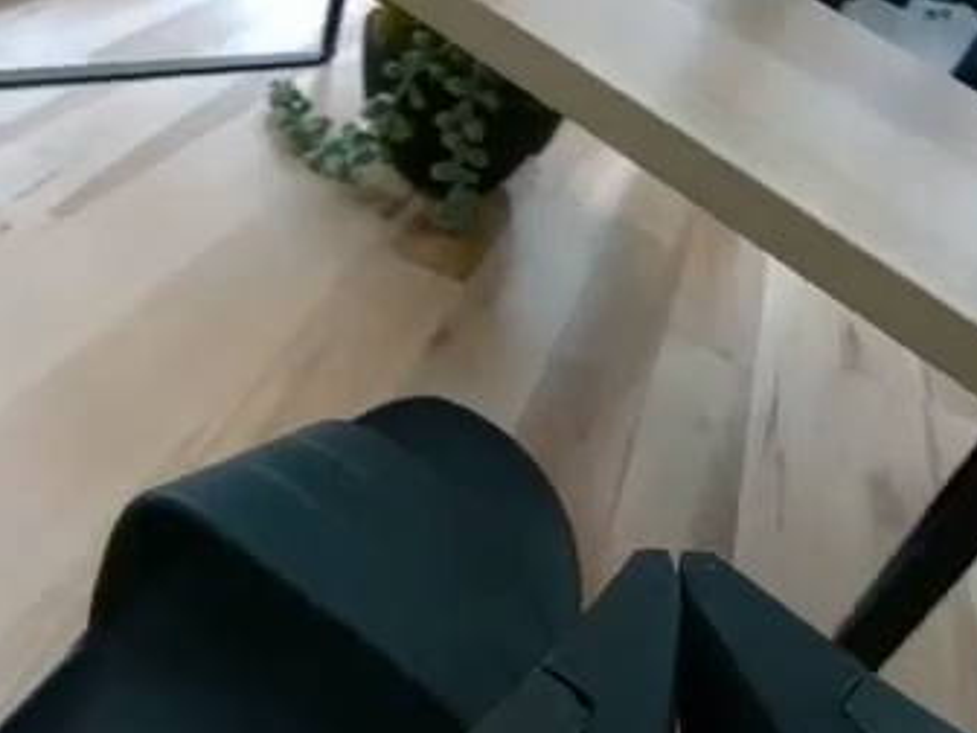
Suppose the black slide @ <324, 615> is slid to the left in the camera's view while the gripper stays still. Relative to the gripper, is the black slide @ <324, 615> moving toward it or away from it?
Away from it
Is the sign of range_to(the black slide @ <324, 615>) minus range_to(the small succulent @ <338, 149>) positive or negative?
Negative
